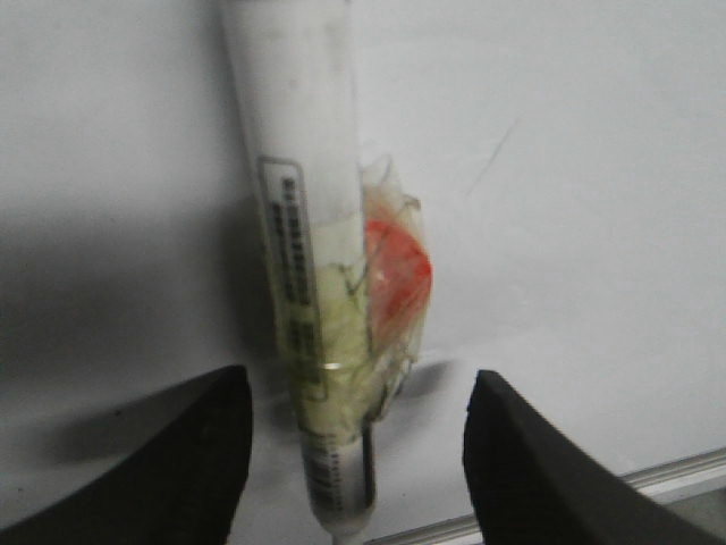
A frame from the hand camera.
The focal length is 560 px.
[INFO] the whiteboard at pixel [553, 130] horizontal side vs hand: right
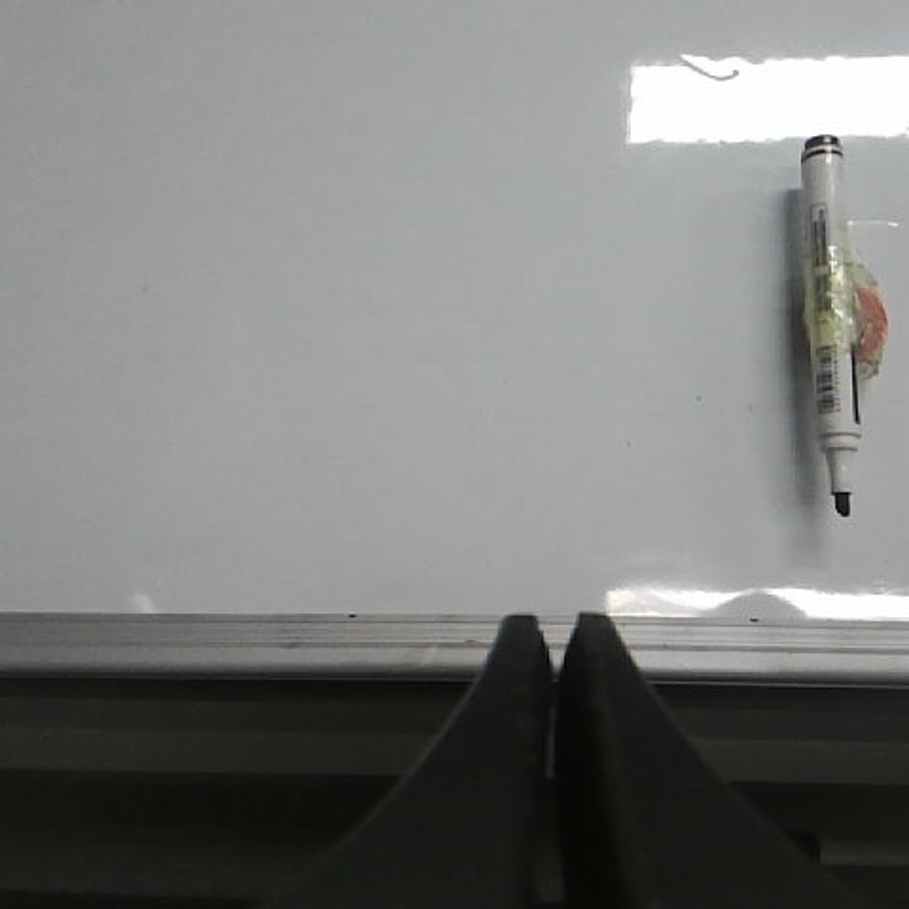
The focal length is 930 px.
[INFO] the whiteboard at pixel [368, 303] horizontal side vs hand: left
